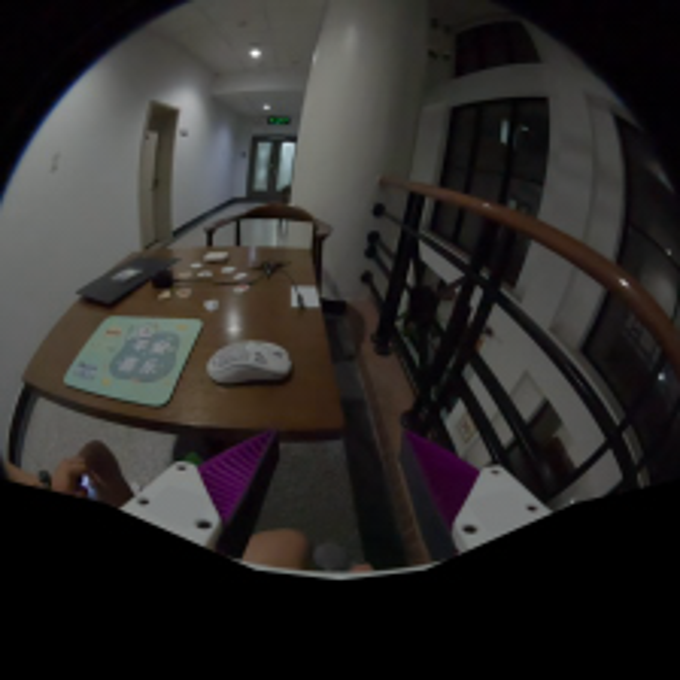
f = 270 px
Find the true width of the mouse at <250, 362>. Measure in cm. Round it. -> ~6 cm
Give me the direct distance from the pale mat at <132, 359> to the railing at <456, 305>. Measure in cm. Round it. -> ~85 cm
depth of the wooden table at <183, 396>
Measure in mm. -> ~314 mm
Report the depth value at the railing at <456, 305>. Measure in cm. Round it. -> ~78 cm
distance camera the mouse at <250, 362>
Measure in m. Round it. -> ~0.35 m
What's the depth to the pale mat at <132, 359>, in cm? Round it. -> ~34 cm
